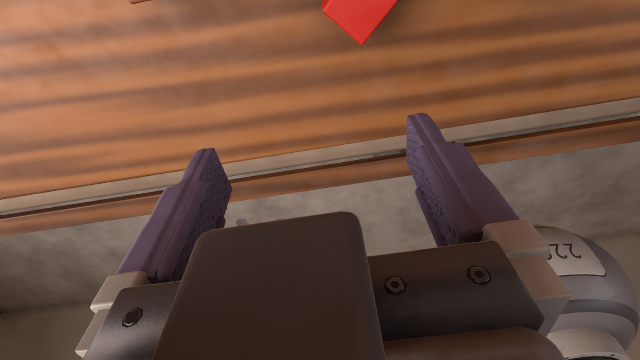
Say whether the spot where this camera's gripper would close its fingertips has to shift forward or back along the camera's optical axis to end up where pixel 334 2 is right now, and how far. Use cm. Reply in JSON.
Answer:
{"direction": "forward", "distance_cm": 11.2}

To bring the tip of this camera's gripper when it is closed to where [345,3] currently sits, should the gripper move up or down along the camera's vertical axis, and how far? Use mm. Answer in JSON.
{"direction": "up", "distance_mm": 143}

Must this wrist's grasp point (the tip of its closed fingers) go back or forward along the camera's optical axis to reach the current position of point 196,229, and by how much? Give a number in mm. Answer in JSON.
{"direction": "back", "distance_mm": 36}

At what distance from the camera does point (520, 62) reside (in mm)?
358

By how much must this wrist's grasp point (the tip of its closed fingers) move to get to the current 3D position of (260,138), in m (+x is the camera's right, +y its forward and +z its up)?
(-0.076, 0.252, 0.042)

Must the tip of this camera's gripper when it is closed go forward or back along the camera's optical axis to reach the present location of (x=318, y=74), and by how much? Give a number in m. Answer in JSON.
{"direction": "forward", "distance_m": 0.201}

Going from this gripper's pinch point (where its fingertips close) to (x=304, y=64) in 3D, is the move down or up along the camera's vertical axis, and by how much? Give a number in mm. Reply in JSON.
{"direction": "up", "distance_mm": 120}

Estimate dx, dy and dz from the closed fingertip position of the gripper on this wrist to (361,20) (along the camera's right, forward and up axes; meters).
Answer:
(0.042, 0.122, 0.133)

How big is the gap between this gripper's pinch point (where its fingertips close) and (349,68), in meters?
0.233

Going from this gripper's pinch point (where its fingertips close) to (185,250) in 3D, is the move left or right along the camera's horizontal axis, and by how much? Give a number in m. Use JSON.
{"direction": "left", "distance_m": 0.046}

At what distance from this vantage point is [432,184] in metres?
0.109

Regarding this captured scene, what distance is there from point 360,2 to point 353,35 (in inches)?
1.08

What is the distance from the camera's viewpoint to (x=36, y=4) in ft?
1.007

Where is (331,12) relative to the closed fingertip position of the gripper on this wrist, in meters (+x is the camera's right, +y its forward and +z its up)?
(0.014, 0.117, 0.137)

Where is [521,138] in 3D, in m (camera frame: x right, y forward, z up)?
(0.268, 0.407, 0.055)

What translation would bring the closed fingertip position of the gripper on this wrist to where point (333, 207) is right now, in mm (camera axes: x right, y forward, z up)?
(83, 1638, -174)

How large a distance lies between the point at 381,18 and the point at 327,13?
0.050 metres

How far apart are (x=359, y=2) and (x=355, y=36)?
2.8 centimetres

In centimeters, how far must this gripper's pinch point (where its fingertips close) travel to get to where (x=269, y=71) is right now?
23.4

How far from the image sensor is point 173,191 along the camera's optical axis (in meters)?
0.126
